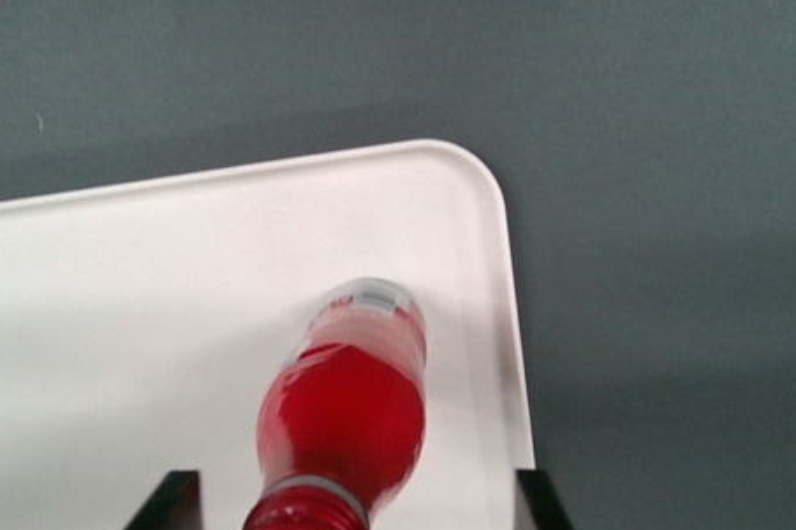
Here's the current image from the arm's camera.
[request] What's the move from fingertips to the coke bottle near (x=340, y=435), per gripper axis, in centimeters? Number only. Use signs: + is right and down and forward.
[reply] (-0.4, -0.6, +1.9)
